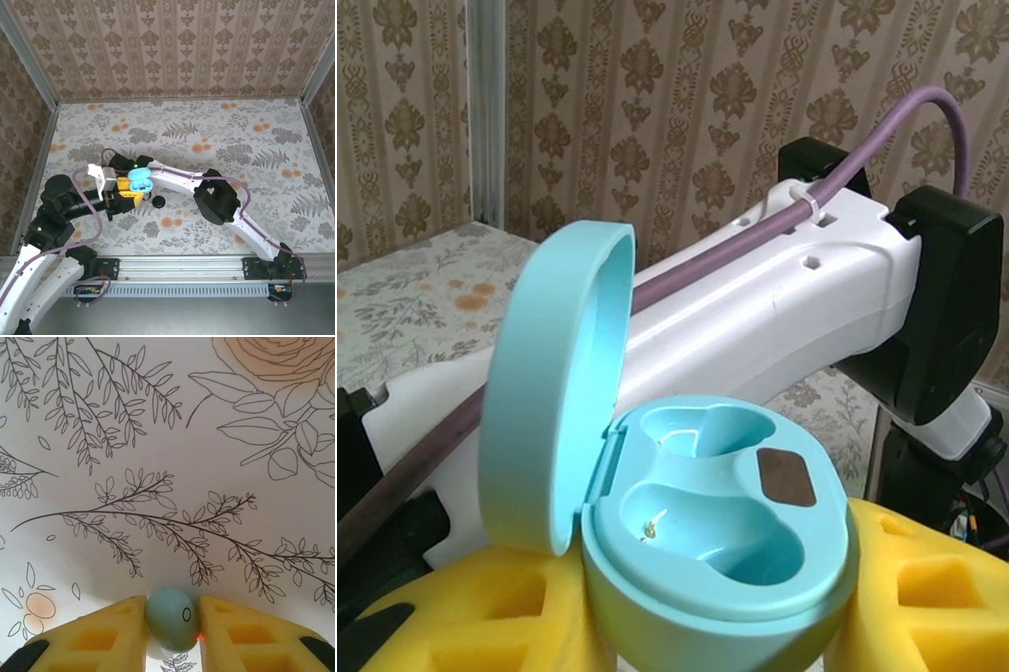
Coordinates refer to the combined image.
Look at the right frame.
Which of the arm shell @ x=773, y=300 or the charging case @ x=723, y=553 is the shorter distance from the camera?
The charging case.

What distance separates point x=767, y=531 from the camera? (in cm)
~7.5 cm.

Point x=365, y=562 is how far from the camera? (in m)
~0.117 m.

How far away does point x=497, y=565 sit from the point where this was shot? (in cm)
~7.0 cm.

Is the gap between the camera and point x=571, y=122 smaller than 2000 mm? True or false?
True.

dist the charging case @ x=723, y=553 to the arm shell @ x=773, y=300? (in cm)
~10.6 cm.

